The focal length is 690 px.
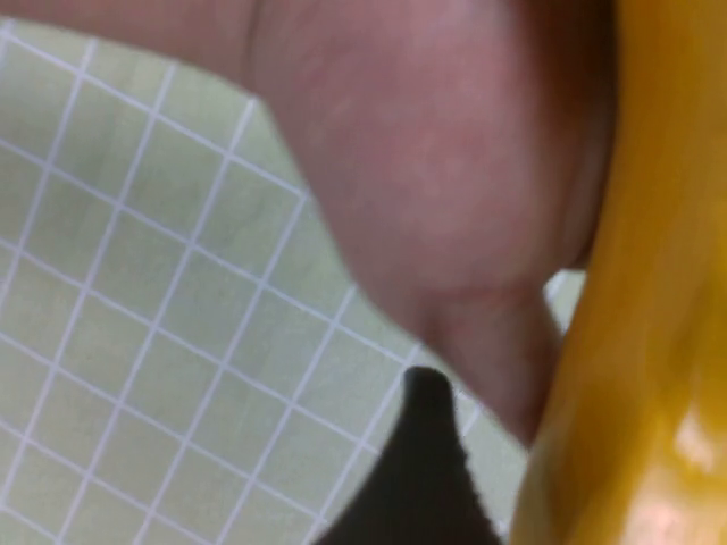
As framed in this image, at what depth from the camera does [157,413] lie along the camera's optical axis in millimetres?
364

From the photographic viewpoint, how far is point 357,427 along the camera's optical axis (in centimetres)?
34.1

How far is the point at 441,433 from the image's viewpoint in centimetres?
8.8

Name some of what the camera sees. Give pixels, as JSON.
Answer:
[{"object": "banana", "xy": [636, 341]}]

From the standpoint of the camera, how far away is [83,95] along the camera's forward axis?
33.5cm

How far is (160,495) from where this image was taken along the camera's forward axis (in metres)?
0.374

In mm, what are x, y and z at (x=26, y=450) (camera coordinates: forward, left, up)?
(386, 185, -90)

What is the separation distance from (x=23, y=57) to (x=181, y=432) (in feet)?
0.663

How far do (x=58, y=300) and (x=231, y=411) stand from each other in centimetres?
10.8

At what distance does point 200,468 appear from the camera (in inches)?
14.37

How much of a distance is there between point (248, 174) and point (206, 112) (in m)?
0.034

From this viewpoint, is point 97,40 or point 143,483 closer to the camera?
point 97,40

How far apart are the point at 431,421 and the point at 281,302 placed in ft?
0.818

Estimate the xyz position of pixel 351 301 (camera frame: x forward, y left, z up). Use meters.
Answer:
(0.329, 0.004, -0.006)

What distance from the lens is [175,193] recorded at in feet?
1.102

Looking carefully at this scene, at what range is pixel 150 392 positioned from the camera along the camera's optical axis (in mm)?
362

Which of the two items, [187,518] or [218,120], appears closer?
[218,120]

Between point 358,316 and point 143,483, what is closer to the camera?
point 358,316
